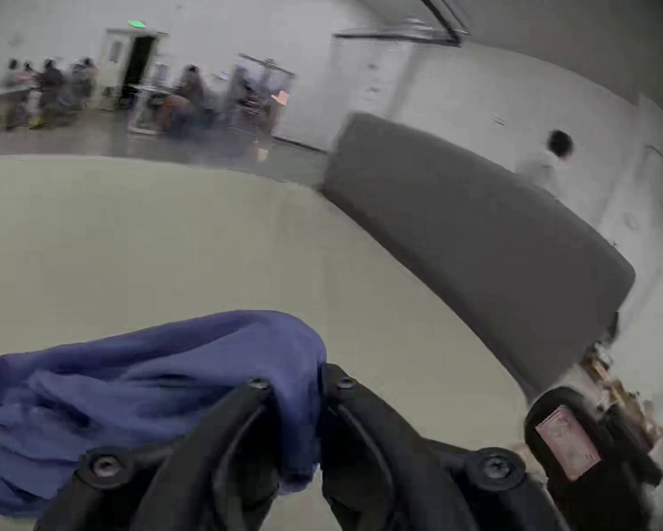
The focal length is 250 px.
The surface at (x=518, y=274) is less than 5 ft from camera, true? Yep.
If I'm looking through this camera, how far away is the surface at (x=424, y=95), in feet? No need to be exact. 21
How far is the surface at (x=216, y=39) from where the picture was taken, in feet? No need to be exact. 13
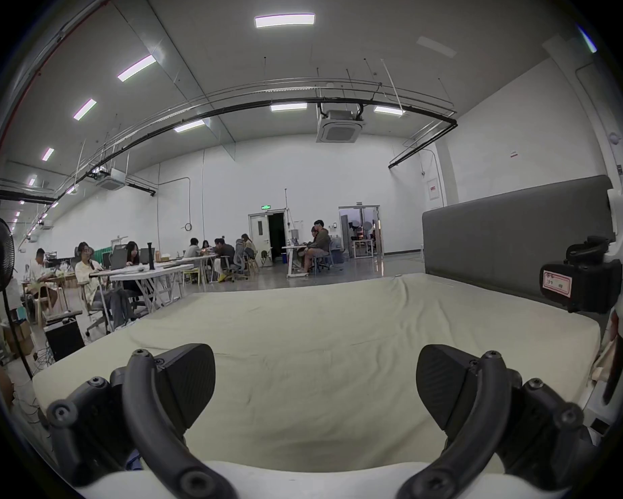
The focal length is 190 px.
The surface at (x=201, y=134) is less than 10 ft from camera, true? Nope.
If I'm looking through this camera, how far away is the surface at (x=205, y=253), in feet? No need to be exact. 15
How far is the surface at (x=352, y=205) from where the picture was taken, in feet? No need to be exact. 24
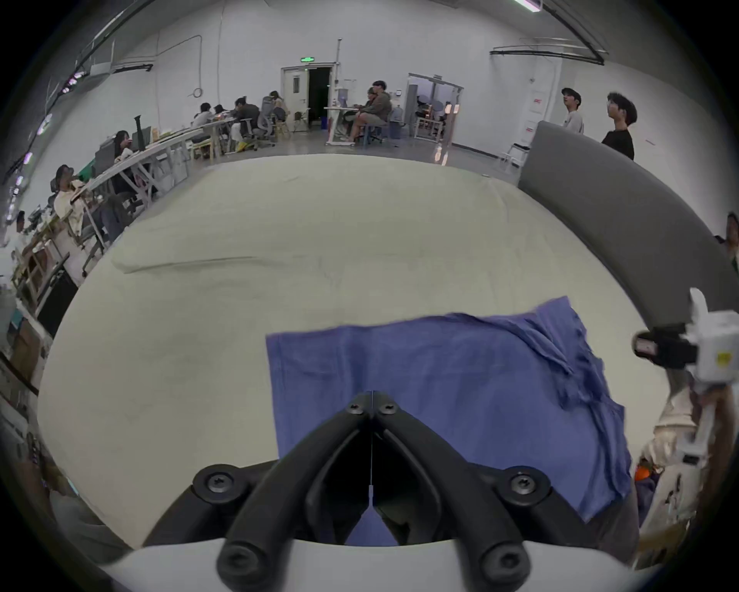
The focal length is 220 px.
The surface at (x=483, y=353) is less than 2.3 ft from camera, true? Yep.
If I'm looking through this camera, how far away is the surface at (x=231, y=324), in feet? No need to be exact. 1
How far is the surface at (x=318, y=130) from where the picture was taken, in feet? No need to be exact. 16
